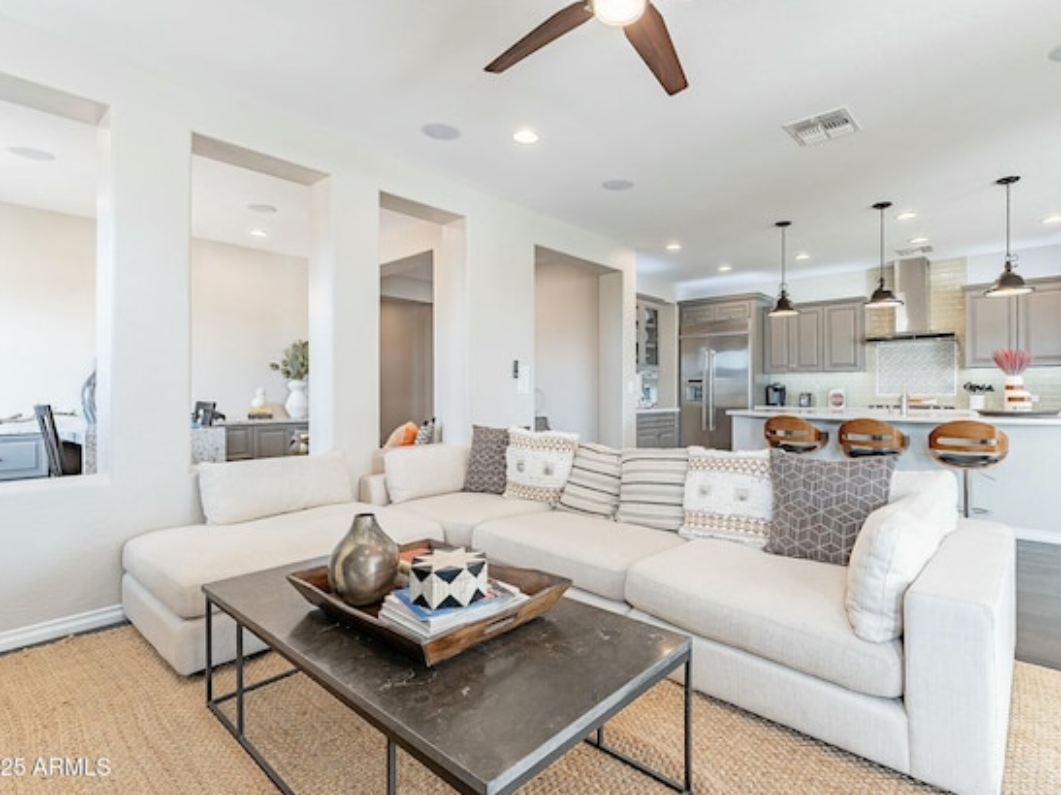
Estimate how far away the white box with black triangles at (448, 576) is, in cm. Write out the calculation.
Edges: (408, 579), (488, 579)
Real size: about 21.1 cm
Size in the image = 488 - 408 = 80 px
Focal length: about 550 px
Distance = focal length * real size / size in the image = 550 * 21.1 / 80 = 145.1 cm
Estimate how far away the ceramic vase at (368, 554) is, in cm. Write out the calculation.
Edges: (365, 511), (365, 607)
Real size: about 27.8 cm
Size in the image = 607 - 511 = 96 px
Distance = focal length * real size / size in the image = 550 * 27.8 / 96 = 159.3 cm
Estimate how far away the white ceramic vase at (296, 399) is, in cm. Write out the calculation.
Edges: (296, 379), (296, 419)
Real size: about 40.5 cm
Size in the image = 419 - 379 = 40 px
Distance = focal length * real size / size in the image = 550 * 40.5 / 40 = 556.9 cm
